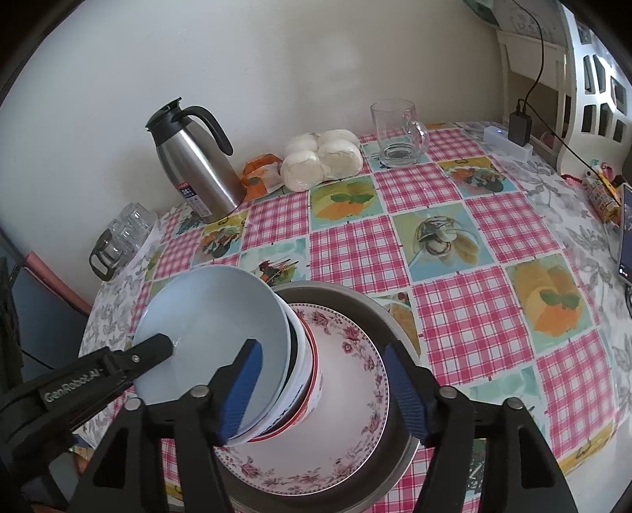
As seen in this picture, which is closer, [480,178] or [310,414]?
[310,414]

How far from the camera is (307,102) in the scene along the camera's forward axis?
50.7 cm

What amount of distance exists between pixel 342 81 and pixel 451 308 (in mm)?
534

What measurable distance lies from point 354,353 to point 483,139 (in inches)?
20.86

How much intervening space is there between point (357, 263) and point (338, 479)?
0.813 ft

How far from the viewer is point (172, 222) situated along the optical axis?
0.594 metres

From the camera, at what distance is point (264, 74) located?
0.443 m

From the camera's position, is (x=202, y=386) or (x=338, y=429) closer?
(x=202, y=386)

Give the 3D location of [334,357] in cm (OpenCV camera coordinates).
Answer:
(1.7, 9.3, 21.0)

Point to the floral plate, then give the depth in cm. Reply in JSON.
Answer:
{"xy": [353, 396], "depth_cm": 18.1}

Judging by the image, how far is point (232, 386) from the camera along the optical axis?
74mm

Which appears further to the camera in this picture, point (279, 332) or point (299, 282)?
point (299, 282)

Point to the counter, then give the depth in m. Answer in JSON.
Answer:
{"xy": [476, 301], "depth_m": 0.228}

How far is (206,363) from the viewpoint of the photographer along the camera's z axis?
0.452 ft

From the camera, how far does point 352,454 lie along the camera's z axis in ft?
0.466

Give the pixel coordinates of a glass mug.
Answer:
[398,134]

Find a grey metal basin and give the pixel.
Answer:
(396,337)

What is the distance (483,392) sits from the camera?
0.550 ft

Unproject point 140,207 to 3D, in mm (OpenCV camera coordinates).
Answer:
(-526, -162, 589)

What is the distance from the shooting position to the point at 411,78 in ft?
1.461

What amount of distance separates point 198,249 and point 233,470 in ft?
1.336
